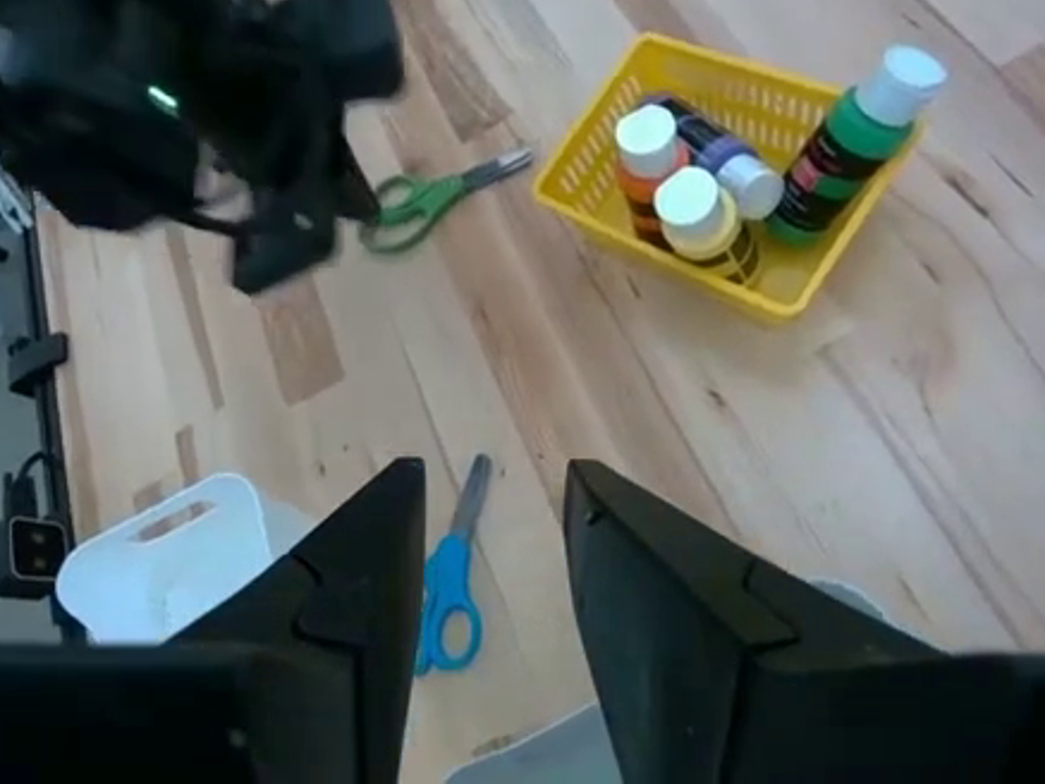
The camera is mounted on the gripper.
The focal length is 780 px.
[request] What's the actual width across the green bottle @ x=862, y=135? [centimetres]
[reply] Roughly 3.2 cm.
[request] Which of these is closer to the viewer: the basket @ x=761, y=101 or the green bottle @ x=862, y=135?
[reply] The closer one is the green bottle.
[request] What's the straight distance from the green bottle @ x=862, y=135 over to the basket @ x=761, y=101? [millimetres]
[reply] Estimated: 72 mm.
